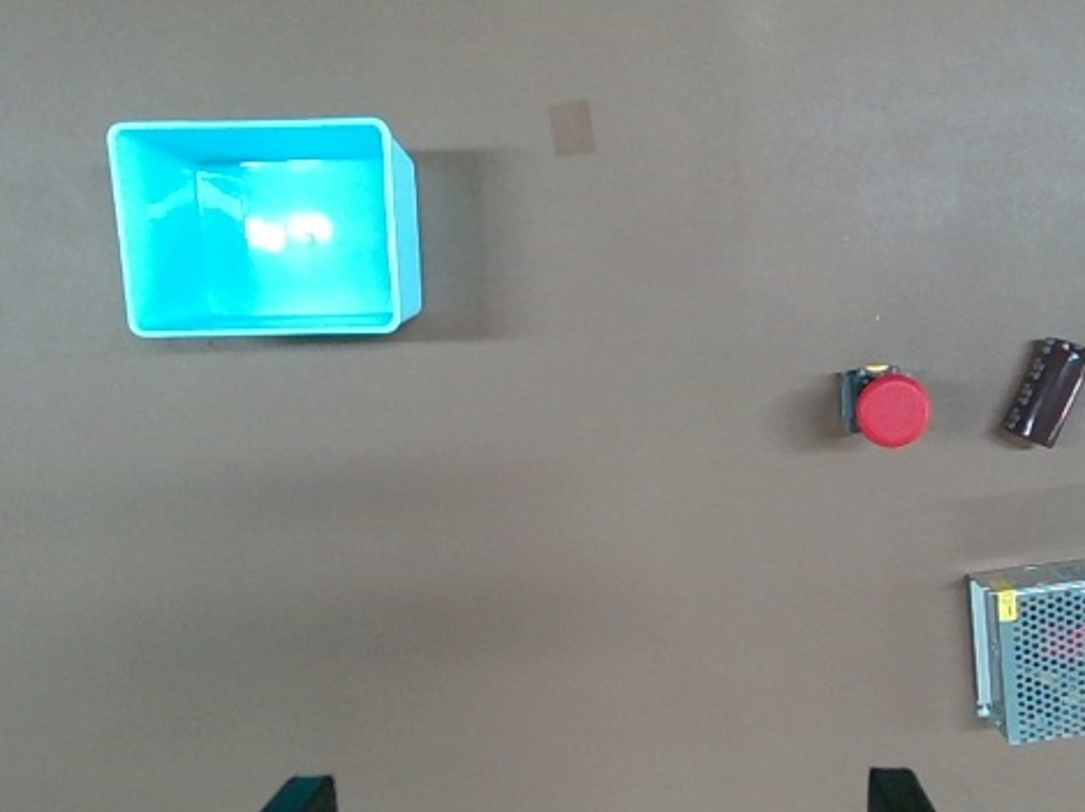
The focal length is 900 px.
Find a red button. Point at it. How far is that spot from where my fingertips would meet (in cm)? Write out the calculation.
Where the fingertips would meet: pixel (607, 793), depth: about 16.4 cm
Red button: pixel (896, 399), depth: about 47.3 cm
Forward = object depth - fingertip depth = 47.3 - 16.4 = 30.9 cm
Right of the fingertips: about 13.3 cm
Down from the fingertips: about -9.1 cm
Distance = sqrt(forward^2 + right^2 + down^2) = sqrt(30.9^2 + 13.3^2 + (-9.1)^2) = 34.8 cm
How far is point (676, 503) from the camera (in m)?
0.558
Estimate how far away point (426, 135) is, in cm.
52.0
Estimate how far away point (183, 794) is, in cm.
59.1
